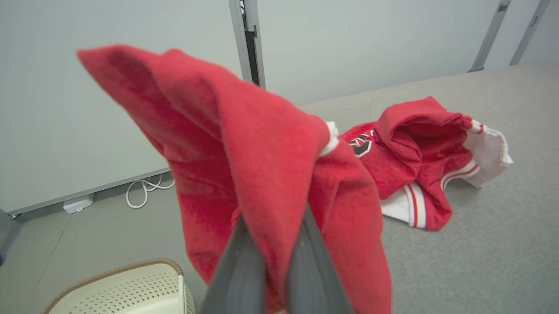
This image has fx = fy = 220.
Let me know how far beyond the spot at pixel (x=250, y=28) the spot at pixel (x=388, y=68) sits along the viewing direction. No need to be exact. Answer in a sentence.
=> The front-to-back separation from the spot at pixel (x=250, y=28) back to the spot at pixel (x=388, y=68) is 239 millimeters.
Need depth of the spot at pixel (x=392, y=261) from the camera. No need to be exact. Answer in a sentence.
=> The photo places the spot at pixel (x=392, y=261) at a depth of 225 millimeters.
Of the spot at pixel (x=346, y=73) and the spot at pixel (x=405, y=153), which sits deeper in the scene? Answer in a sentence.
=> Comparing the spot at pixel (x=346, y=73) with the spot at pixel (x=405, y=153), the object at greater depth is the spot at pixel (x=346, y=73).
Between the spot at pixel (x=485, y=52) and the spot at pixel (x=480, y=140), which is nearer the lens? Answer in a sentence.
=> Comparing the spot at pixel (x=480, y=140) and the spot at pixel (x=485, y=52), the smaller distance from the camera belongs to the spot at pixel (x=480, y=140).
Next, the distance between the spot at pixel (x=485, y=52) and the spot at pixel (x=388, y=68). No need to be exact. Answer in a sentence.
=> The distance from the spot at pixel (x=485, y=52) to the spot at pixel (x=388, y=68) is 571 millimeters.
